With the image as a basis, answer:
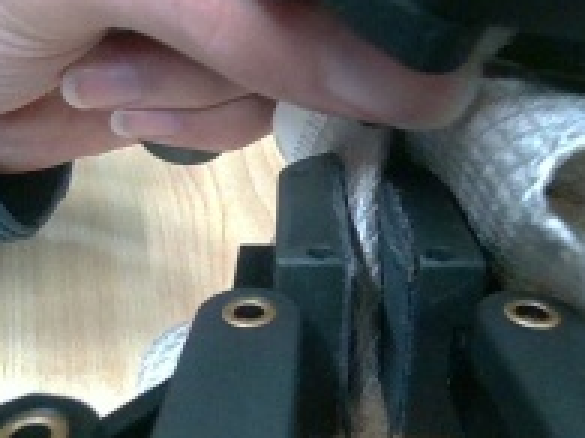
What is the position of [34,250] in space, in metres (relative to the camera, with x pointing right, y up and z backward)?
(-0.085, -0.010, -0.214)

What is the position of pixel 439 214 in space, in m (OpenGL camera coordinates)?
(0.019, 0.001, -0.086)

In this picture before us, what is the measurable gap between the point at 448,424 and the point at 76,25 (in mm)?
73

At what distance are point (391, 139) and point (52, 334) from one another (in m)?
0.14

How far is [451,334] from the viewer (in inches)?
3.09

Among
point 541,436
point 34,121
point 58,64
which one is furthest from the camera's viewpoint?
point 34,121

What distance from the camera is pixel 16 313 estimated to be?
20.2 centimetres

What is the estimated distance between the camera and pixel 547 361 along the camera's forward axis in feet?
0.21

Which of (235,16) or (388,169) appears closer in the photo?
(235,16)

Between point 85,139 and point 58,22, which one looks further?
point 85,139

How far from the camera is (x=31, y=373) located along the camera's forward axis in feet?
0.63

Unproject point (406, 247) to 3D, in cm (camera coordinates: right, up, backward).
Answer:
(1.4, -0.3, -8.2)

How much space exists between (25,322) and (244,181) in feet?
0.28

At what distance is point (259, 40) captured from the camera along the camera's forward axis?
75 millimetres

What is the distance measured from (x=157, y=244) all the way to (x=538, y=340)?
0.16 metres

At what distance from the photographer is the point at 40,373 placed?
0.628 feet

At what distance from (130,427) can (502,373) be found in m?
0.04

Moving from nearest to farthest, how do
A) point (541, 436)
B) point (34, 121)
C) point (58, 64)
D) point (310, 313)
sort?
1. point (541, 436)
2. point (310, 313)
3. point (58, 64)
4. point (34, 121)

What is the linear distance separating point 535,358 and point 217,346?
32mm

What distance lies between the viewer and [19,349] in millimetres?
196

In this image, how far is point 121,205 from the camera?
22.5 centimetres

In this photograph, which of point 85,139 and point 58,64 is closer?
point 58,64

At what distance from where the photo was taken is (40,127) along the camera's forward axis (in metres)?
0.13
